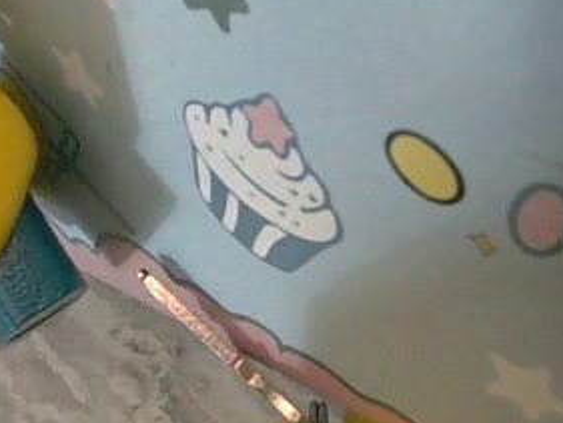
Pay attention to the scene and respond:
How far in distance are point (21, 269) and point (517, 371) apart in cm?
5.2

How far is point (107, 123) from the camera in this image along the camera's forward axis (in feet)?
0.264

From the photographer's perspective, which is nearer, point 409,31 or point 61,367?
point 409,31

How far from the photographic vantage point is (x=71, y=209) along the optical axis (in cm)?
9.8

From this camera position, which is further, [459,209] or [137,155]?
[137,155]

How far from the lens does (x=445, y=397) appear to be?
0.238ft

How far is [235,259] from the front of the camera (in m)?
0.080

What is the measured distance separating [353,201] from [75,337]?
126 mm

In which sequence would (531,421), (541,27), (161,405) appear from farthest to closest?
(161,405) > (531,421) > (541,27)

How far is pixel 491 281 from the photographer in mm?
61

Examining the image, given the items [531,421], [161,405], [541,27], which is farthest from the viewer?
[161,405]

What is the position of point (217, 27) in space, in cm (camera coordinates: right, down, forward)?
(-0.5, -1.5, 6.2)

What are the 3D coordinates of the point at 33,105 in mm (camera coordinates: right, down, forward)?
(-28, -12, 88)

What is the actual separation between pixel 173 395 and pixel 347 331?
0.092m

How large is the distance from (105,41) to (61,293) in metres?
0.031

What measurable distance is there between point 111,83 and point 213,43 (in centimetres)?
1.6

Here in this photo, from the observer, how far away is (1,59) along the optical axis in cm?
8.6

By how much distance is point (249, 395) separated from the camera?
15.3 centimetres

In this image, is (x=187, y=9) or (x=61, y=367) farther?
(x=61, y=367)

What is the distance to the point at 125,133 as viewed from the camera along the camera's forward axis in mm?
79

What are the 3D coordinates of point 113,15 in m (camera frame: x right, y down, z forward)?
(-0.015, -0.017, 0.069)

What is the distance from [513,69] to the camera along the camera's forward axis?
0.162 ft
